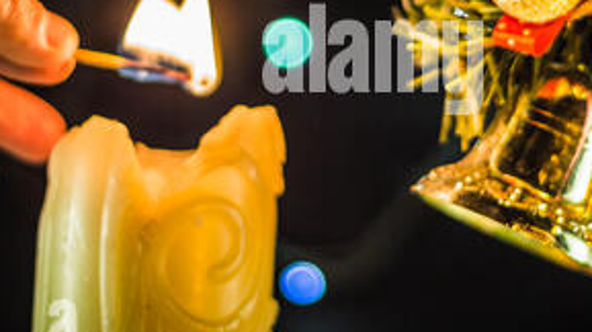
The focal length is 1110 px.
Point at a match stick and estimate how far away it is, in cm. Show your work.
Position in the image: (125, 64)
Edge pixels: (76, 54), (189, 76)
Span in the image = √((189 - 76)² + (76 - 54)²) = 115 px
Real span ≈ 3.1 cm
Depth = focal length × real span / span in the image = 1110 × 3.1 / 115 = 29.9 cm
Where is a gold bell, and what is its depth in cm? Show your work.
Position in the image: (535, 179)
Edge pixels: (523, 87), (552, 261)
Span in the image = √((552 - 523)² + (261 - 87)²) = 176 px
Real span ≈ 5.2 cm
Depth = focal length × real span / span in the image = 1110 × 5.2 / 176 = 32.8 cm
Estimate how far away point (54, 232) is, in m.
0.28
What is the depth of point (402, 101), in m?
0.43
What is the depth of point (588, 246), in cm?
31.8
